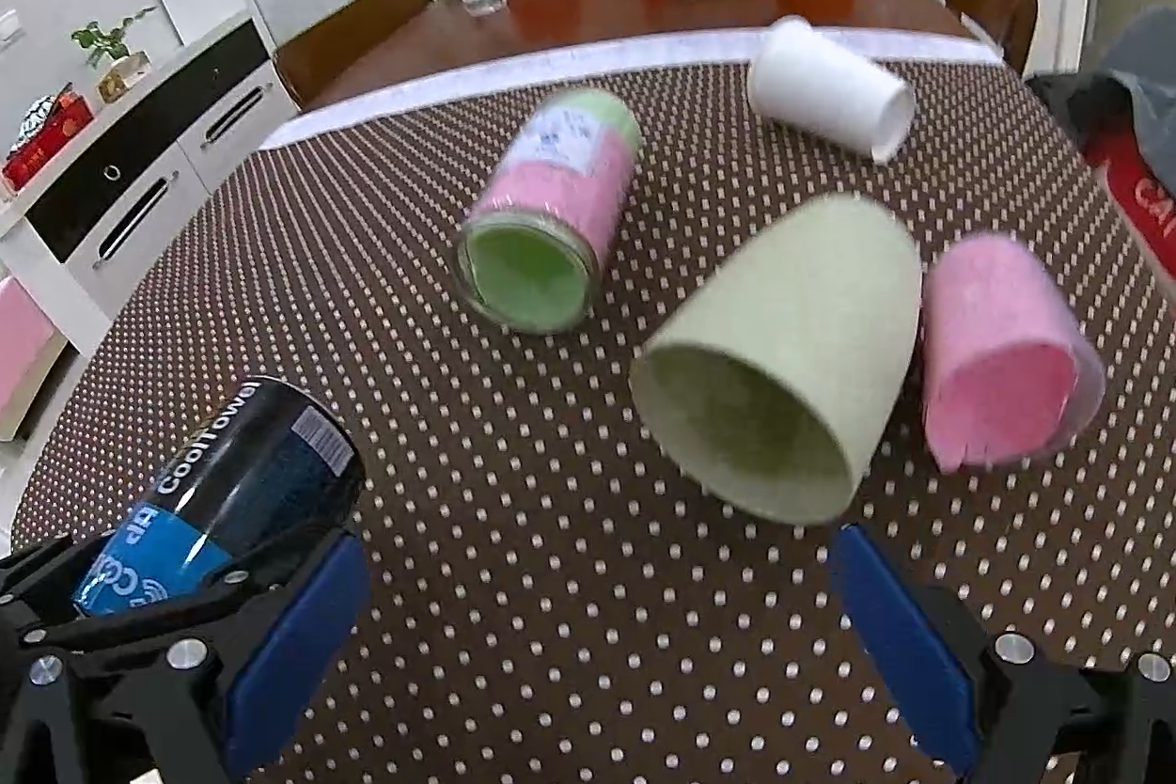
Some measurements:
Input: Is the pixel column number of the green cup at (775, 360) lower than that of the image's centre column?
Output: No
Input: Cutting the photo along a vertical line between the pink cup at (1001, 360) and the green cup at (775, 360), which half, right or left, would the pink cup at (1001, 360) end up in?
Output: Right
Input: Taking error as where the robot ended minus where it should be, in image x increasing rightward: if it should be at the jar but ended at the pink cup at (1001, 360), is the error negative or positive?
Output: Positive
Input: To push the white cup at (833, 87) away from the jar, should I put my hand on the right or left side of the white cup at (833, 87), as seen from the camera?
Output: Left
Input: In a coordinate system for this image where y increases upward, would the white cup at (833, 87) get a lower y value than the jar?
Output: No
